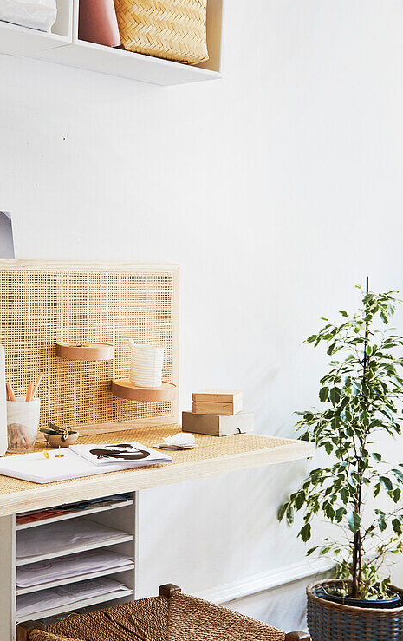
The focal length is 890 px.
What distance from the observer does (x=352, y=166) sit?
2.96m

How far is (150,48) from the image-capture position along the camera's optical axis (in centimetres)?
204

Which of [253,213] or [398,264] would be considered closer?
[253,213]

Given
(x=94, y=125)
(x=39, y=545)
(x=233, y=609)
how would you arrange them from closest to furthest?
(x=39, y=545)
(x=94, y=125)
(x=233, y=609)

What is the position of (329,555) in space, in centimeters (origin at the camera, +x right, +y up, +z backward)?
(42, -77, -293)

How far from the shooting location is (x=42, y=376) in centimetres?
206

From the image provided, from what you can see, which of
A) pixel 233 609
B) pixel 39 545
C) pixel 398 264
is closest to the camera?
pixel 39 545

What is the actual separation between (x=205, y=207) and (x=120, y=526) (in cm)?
97

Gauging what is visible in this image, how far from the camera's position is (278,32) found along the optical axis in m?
2.68

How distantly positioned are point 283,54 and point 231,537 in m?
1.45

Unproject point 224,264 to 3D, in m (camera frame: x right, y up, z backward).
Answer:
(0.07, 0.16, -2.55)

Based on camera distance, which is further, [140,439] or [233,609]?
[233,609]

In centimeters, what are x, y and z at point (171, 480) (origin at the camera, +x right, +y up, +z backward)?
(-6, -32, -175)

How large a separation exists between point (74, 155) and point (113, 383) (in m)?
0.57

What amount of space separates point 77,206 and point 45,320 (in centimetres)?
31

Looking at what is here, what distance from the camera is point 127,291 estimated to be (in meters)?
2.25

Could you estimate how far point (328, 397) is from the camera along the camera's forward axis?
2.64 metres

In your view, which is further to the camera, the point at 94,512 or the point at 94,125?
the point at 94,125

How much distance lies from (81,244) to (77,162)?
0.66ft

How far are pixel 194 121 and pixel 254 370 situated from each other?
2.46 ft

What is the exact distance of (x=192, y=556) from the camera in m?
2.50

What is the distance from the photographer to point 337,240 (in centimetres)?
292

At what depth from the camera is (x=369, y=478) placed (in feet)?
8.63
